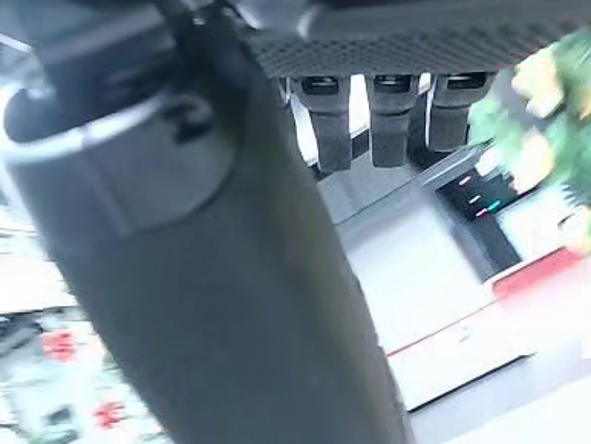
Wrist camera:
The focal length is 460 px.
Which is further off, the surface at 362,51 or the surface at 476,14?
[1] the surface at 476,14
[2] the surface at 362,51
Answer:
[2]
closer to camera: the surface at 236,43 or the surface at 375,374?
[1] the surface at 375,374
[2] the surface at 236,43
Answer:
[2]
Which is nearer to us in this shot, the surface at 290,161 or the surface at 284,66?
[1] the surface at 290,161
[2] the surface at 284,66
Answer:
[1]
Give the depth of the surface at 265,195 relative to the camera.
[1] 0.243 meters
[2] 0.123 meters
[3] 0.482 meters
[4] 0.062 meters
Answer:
[4]
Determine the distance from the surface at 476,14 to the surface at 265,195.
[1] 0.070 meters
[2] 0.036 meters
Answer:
[2]
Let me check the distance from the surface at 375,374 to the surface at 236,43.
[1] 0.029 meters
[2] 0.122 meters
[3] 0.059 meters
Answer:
[3]
